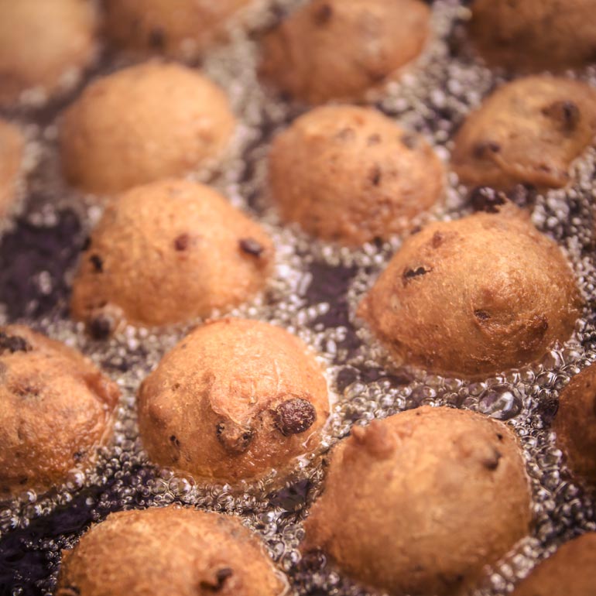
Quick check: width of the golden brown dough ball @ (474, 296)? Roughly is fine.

It measures about 7 centimeters.

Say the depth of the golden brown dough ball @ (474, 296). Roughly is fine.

About 32 centimeters from the camera.

